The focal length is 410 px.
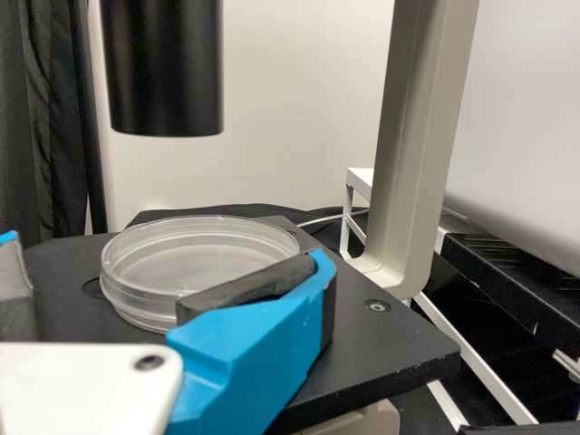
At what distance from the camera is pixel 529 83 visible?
0.272 m

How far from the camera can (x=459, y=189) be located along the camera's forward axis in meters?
0.336

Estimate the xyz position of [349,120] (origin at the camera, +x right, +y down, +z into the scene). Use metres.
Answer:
(0.123, -0.190, 0.818)

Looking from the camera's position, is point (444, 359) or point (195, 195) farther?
point (195, 195)

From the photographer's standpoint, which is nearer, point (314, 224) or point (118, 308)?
point (118, 308)

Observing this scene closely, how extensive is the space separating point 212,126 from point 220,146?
64.6cm

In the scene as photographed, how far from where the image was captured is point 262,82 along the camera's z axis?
29.90 inches

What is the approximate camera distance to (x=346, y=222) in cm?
60.5

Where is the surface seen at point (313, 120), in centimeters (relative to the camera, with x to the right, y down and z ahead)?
(5.0, -18.5, 80.4)

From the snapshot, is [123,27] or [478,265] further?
[478,265]

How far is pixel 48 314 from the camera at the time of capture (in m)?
0.165

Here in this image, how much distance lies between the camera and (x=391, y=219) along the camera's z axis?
0.230 meters

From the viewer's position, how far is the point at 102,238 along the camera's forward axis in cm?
23.8

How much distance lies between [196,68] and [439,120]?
0.121 m

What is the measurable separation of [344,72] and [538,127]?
1.867 feet

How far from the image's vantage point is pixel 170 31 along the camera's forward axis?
135 millimetres

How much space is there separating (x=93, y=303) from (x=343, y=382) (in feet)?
0.357

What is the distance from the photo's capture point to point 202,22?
0.139 meters

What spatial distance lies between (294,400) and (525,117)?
9.76 inches

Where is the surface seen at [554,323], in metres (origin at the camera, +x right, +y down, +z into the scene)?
(0.146, 0.060, 0.225)

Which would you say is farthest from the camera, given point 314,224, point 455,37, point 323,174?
point 323,174

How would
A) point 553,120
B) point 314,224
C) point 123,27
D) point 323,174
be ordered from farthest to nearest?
point 323,174 > point 314,224 > point 553,120 > point 123,27

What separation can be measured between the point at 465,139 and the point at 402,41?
0.156 meters
